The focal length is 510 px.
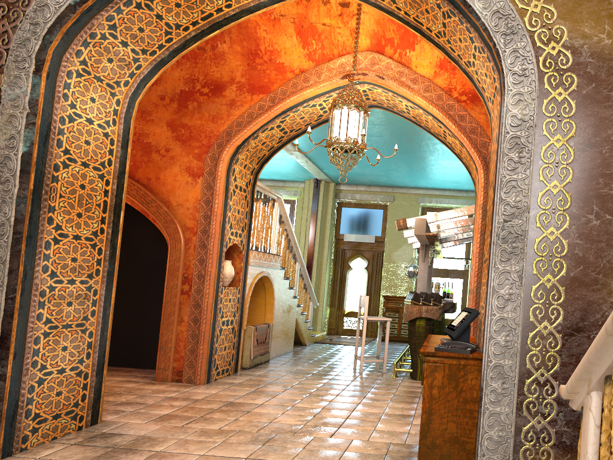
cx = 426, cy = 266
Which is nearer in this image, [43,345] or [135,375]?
[43,345]

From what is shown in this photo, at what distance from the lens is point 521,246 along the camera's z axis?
3.65m

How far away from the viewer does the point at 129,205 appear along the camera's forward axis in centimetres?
804

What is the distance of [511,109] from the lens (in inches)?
145

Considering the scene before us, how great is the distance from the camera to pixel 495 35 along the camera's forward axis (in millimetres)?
3734

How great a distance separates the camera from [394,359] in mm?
10685

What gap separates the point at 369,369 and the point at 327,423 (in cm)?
377

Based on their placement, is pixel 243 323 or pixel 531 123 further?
pixel 243 323

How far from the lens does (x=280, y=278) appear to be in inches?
388

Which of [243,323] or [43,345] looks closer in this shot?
[43,345]

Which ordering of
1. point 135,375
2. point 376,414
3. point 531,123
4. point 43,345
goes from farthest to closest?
point 135,375, point 376,414, point 43,345, point 531,123

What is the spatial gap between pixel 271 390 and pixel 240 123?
3.74 meters

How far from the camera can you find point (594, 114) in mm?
3765

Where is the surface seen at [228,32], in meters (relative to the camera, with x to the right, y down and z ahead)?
(-2.80, -3.20, 6.97)

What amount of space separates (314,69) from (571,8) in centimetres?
429

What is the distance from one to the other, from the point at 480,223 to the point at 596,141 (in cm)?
319

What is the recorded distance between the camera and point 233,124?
7.18 meters

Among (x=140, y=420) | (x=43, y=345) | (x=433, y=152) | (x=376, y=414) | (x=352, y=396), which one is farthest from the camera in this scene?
(x=433, y=152)

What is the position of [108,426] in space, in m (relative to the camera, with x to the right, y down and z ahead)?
(-3.04, 1.53, 4.88)

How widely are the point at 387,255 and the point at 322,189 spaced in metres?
2.65

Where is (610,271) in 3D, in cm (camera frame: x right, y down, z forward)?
(132, 4, 370)

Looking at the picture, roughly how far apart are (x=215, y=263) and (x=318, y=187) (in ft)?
25.0

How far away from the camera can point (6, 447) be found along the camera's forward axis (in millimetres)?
3914
